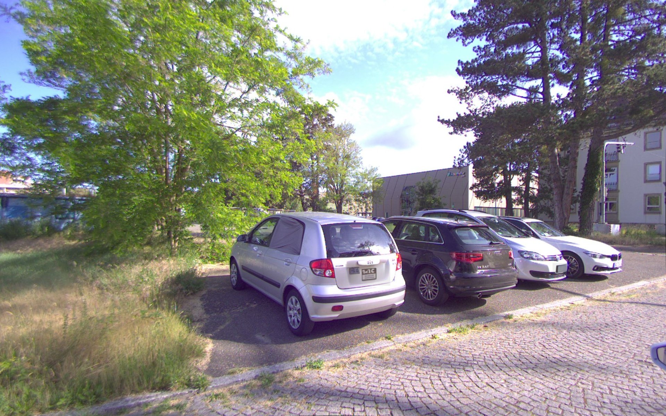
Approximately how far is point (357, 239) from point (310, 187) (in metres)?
46.0

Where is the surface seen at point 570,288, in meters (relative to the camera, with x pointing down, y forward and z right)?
(1.63, 7.42, 5.10)

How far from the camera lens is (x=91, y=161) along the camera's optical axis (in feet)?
20.9

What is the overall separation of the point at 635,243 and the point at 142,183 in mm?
21568

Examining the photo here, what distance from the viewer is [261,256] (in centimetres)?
512

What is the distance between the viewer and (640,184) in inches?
1558

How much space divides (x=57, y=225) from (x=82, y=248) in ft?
26.6

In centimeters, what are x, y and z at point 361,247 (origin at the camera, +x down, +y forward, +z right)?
(52, 501, 38)

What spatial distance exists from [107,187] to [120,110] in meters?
1.54

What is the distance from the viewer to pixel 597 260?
842 centimetres

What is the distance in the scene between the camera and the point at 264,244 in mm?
5101

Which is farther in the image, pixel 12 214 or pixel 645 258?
pixel 12 214

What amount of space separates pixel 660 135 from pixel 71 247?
52.9 metres

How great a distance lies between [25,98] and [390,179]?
70168mm

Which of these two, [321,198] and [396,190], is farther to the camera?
[396,190]

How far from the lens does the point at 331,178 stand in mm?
46571

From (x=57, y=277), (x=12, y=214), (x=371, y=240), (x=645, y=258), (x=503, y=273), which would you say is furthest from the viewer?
(x=12, y=214)

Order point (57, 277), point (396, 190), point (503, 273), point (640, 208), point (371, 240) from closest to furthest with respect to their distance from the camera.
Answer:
point (371, 240) < point (503, 273) < point (57, 277) < point (640, 208) < point (396, 190)

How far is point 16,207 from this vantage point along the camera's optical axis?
13534mm

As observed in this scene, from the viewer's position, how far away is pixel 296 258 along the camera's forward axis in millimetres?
4293

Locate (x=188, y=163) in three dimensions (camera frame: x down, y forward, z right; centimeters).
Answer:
(-99, 740, -319)

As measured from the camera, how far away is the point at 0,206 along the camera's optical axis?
13.3m

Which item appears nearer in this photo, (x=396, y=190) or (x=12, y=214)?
(x=12, y=214)
